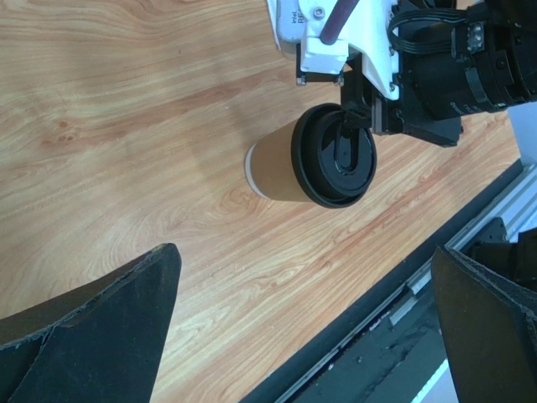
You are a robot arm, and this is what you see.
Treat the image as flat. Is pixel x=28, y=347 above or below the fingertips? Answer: Below.
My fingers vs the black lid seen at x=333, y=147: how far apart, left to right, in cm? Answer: Right by 2.0 centimetres.
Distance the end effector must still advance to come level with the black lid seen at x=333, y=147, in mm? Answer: 183 millimetres.
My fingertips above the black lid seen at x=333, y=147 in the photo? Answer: No.
